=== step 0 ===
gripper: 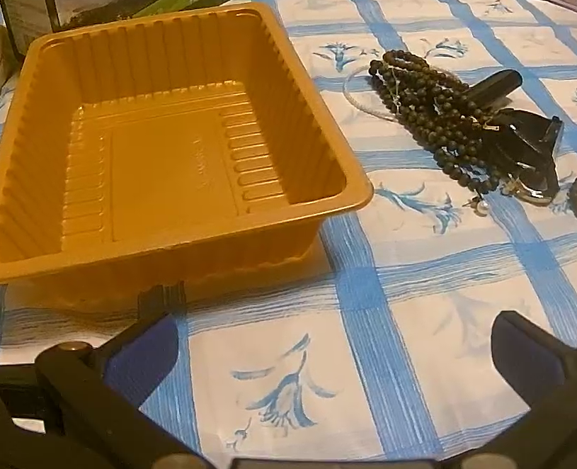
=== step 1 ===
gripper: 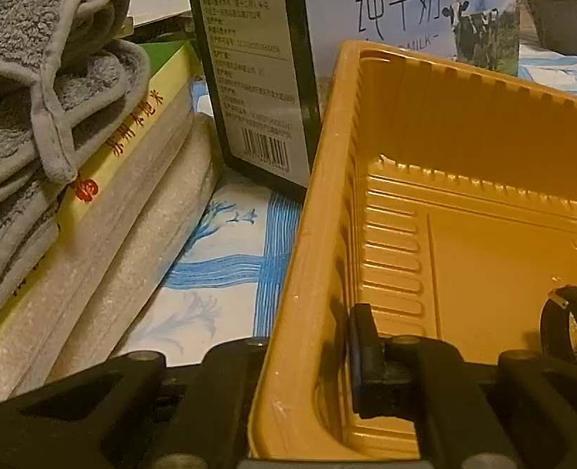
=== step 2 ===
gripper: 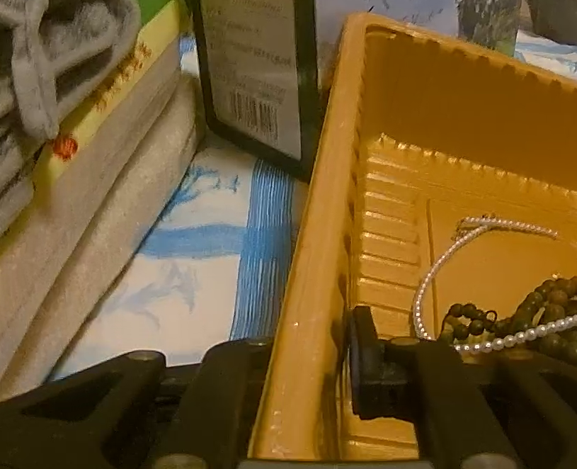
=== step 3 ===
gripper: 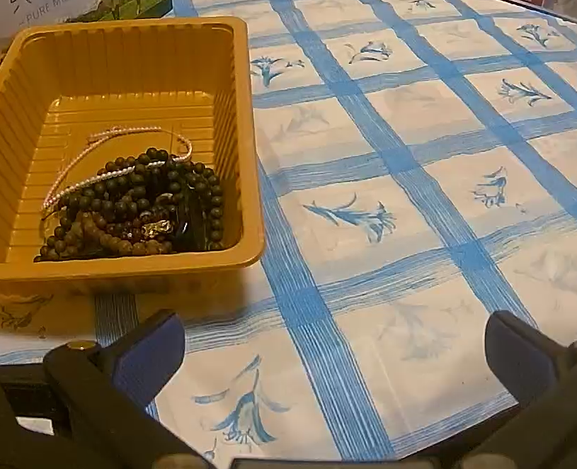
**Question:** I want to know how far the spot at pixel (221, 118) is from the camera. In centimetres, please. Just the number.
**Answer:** 41.4

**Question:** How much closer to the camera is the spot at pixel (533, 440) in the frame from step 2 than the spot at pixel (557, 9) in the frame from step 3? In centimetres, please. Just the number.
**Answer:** 55.5

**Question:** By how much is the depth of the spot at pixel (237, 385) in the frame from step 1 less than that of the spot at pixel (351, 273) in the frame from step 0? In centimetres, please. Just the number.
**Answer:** 22.3

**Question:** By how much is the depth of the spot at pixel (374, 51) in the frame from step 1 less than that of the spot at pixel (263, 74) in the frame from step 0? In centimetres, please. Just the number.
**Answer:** 12.1

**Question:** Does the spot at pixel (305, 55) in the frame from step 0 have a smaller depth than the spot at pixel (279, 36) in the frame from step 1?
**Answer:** nope

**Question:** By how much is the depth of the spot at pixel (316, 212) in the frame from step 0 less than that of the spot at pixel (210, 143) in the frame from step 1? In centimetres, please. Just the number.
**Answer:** 13.3

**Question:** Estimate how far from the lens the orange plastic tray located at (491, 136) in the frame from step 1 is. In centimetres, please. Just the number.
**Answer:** 30.4

